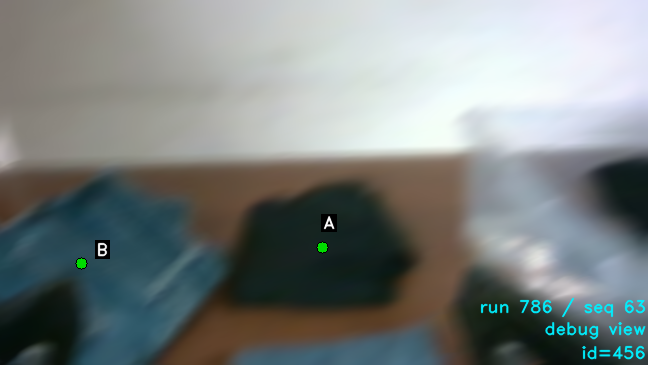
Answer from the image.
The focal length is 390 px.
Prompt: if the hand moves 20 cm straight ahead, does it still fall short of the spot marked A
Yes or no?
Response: Yes.

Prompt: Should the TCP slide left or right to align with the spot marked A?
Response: right

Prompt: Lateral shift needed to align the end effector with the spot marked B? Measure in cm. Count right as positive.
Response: -18.3

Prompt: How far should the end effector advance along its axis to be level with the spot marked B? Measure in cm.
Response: 21.1

